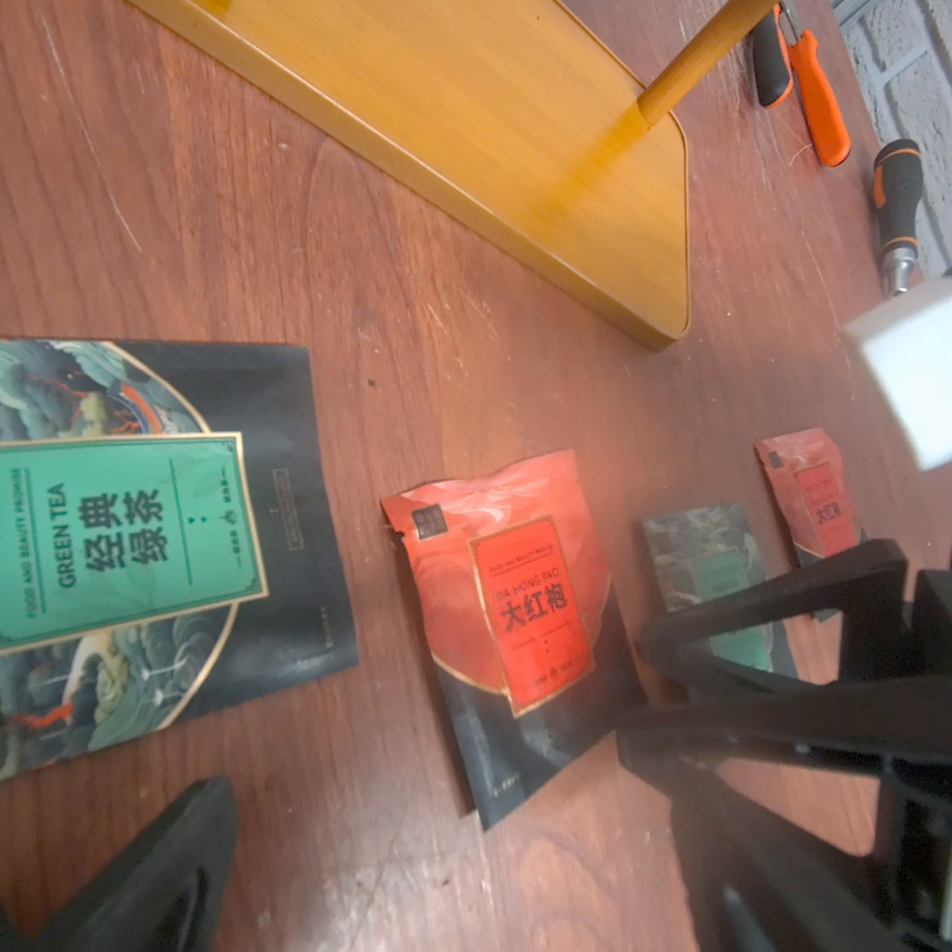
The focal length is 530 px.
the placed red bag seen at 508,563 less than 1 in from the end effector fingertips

Nope

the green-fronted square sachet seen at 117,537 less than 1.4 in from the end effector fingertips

Nope

